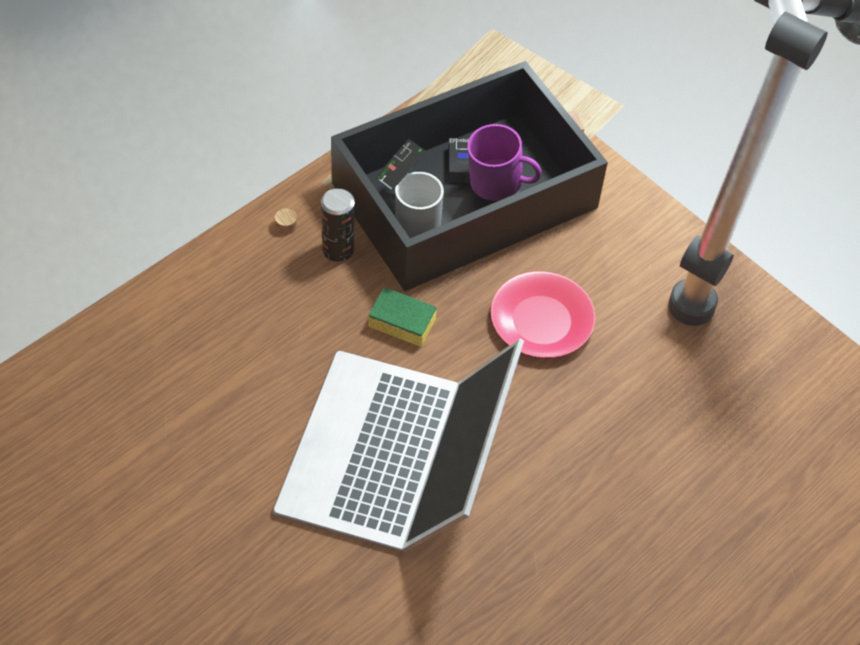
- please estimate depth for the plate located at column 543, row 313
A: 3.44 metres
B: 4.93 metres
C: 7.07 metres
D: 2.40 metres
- D
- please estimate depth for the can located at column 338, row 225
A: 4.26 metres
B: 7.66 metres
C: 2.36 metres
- C
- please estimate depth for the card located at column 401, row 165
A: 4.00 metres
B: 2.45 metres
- B
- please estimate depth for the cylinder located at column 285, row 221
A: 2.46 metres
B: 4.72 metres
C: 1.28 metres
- A
